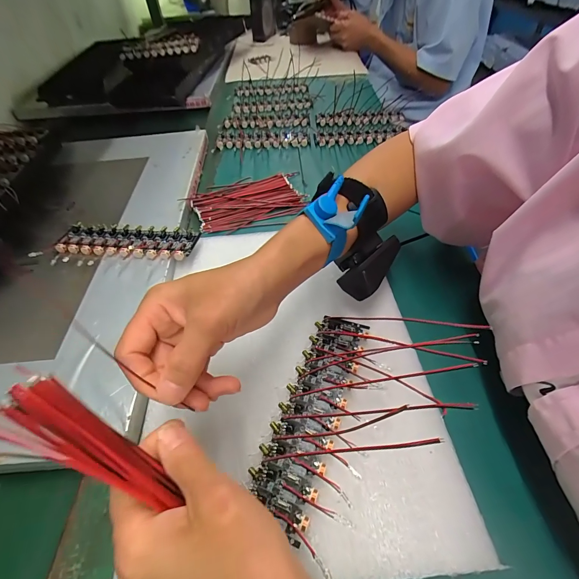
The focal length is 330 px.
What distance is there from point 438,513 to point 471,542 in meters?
0.020

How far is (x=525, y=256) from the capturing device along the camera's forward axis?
8.62 inches

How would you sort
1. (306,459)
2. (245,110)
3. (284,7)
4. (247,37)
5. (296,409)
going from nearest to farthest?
1. (306,459)
2. (296,409)
3. (245,110)
4. (247,37)
5. (284,7)

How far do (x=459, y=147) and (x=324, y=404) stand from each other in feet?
0.686

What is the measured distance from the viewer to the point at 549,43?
19.9 centimetres

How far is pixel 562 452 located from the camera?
0.578 feet

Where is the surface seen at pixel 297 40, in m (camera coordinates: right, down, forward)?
(0.024, -0.778, 1.020)

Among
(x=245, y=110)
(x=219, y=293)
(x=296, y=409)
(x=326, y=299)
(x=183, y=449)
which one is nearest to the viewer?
(x=183, y=449)

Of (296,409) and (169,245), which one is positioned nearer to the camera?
(296,409)

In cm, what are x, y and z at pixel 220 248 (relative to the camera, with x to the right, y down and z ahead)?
(-8.0, -4.8, 37.9)

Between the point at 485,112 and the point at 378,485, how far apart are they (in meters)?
0.258

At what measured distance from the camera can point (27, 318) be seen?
14.41 inches

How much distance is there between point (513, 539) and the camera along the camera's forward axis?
0.641 ft

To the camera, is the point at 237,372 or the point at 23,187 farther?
the point at 23,187

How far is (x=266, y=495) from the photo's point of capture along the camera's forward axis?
207mm

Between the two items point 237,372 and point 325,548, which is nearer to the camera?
point 325,548

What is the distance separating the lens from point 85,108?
0.697 metres

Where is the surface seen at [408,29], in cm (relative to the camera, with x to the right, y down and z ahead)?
(34.8, -75.8, 95.0)

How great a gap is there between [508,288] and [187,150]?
1.571 feet

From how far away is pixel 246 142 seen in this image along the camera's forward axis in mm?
555

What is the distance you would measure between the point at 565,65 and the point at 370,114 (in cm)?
46.8

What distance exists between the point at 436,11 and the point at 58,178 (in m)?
0.958

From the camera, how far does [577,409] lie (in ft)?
0.568
